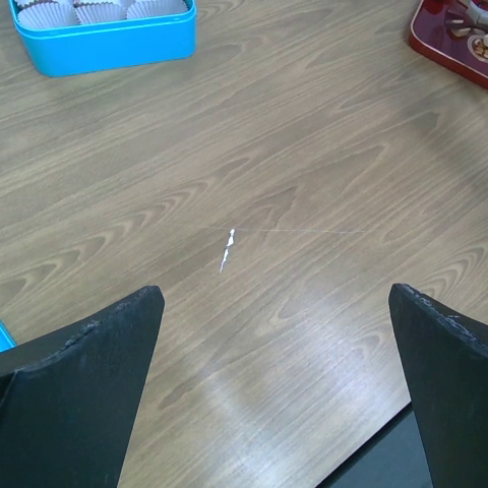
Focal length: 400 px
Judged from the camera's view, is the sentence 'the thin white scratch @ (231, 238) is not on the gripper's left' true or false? false
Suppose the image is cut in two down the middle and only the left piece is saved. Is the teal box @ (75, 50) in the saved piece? yes
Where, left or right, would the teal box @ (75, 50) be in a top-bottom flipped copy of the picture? left
